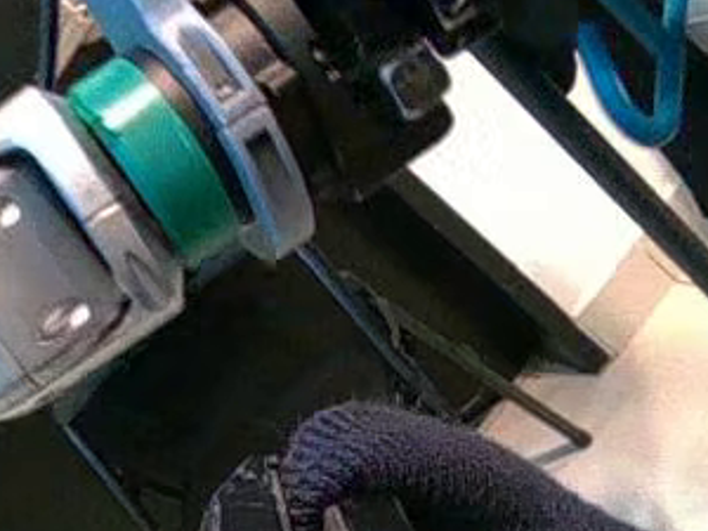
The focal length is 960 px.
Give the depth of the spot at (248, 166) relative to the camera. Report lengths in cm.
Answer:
I'd say 19.3cm.
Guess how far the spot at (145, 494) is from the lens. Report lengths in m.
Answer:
The depth is 0.984m.
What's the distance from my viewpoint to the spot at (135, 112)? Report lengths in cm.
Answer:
18.9cm, roughly.
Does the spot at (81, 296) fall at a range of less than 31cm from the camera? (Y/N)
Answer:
Y.
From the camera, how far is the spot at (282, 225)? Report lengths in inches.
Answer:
Estimated at 8.0in.
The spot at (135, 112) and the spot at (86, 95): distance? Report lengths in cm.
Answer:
Roughly 1.3cm in a straight line.
